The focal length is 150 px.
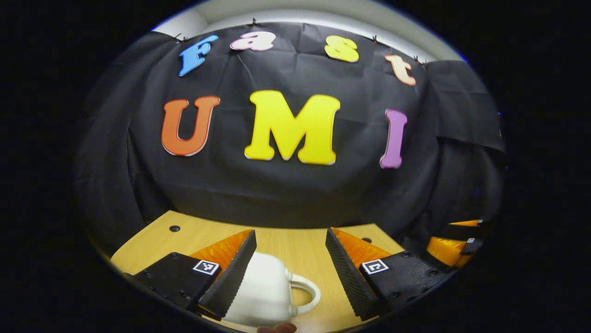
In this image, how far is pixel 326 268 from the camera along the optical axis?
0.357m

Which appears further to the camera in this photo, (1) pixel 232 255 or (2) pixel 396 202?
(2) pixel 396 202

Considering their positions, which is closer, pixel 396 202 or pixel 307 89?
pixel 307 89

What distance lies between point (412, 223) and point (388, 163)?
50.8 centimetres

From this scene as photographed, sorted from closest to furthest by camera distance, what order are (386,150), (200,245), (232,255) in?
(232,255) < (200,245) < (386,150)

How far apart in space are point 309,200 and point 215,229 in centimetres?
41.1

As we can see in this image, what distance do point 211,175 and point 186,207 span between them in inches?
9.45

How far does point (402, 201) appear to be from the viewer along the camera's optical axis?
2.002ft

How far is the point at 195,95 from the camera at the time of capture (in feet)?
1.454

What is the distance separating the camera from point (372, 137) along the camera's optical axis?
0.533 meters

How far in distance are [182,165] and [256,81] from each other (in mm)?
487

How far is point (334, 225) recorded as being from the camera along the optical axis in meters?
0.597

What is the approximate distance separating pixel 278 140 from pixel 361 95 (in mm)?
419

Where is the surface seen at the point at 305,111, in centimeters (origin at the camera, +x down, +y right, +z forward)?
(-23.1, 3.8, 49.2)

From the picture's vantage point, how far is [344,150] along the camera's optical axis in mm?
530

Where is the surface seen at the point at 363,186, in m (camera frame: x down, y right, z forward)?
(0.088, 0.289, 0.567)

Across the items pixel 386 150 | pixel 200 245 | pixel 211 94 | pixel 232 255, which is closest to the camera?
pixel 232 255

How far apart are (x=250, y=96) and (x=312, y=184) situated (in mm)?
443

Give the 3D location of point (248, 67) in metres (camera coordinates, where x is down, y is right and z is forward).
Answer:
(-0.468, -0.189, 0.441)

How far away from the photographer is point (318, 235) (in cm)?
54.7

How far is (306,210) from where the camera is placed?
56.3cm

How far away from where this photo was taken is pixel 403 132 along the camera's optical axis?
0.544m
